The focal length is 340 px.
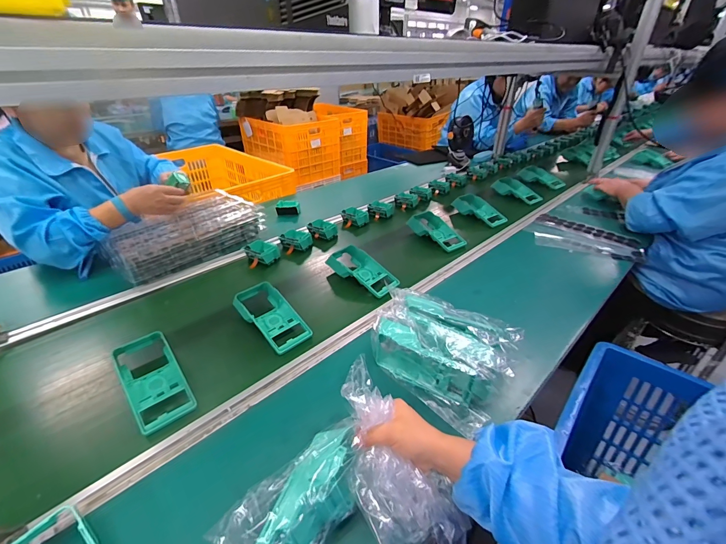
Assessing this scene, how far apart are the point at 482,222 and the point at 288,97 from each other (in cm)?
195.8

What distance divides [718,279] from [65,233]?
71.62 inches

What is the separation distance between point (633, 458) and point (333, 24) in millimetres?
982

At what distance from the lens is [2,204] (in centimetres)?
77.0

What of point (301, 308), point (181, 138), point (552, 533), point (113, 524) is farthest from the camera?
point (181, 138)

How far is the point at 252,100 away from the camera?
2.471 meters

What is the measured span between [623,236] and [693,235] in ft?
0.554

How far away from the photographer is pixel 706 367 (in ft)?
4.276

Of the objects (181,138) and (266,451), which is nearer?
(266,451)

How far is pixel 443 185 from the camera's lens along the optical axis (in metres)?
1.394

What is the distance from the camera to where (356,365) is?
448 mm

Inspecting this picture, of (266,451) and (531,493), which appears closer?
(531,493)

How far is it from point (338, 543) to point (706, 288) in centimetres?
136.0

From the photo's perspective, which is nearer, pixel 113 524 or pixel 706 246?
pixel 113 524

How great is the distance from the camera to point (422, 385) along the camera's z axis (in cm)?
57.9

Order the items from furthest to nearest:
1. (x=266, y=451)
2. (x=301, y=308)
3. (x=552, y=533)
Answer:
(x=301, y=308)
(x=266, y=451)
(x=552, y=533)

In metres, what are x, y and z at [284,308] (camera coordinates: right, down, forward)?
(-0.166, 0.078, 0.722)

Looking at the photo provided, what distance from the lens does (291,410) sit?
1.816 feet

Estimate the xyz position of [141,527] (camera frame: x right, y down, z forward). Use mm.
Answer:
(-262, 302, 403)

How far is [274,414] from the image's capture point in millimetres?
545

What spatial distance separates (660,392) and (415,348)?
0.504m

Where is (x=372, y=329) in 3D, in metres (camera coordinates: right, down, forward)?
(0.018, 0.102, 0.606)

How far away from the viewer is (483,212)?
3.916 ft
